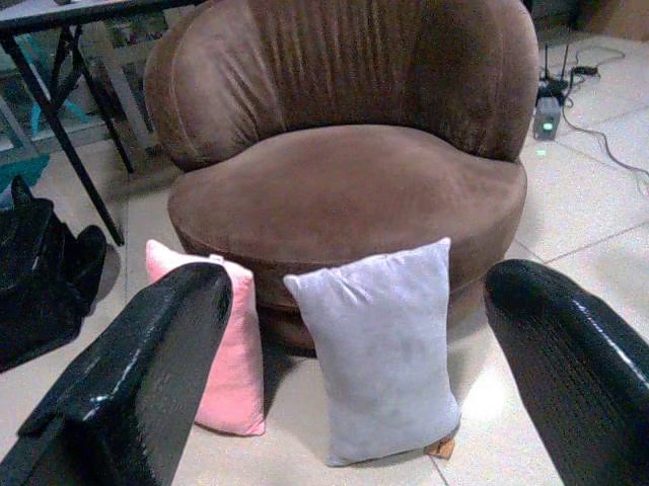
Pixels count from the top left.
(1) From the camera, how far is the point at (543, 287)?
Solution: 8.3 centimeters
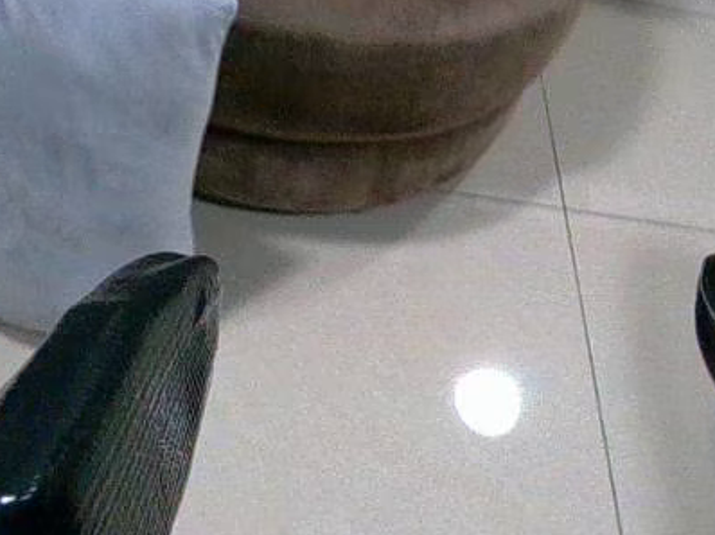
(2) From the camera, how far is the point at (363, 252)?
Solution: 97.7 centimeters
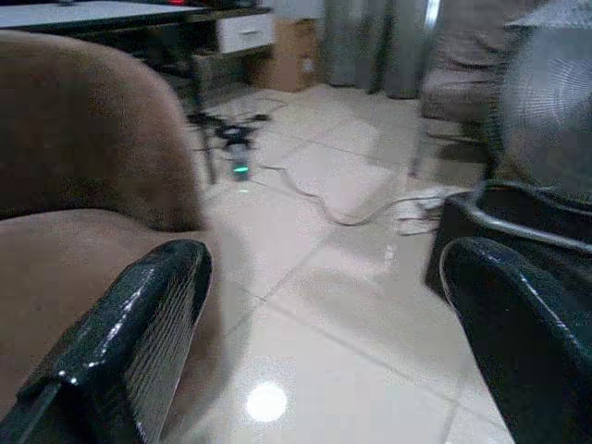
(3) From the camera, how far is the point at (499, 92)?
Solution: 83.1 centimeters
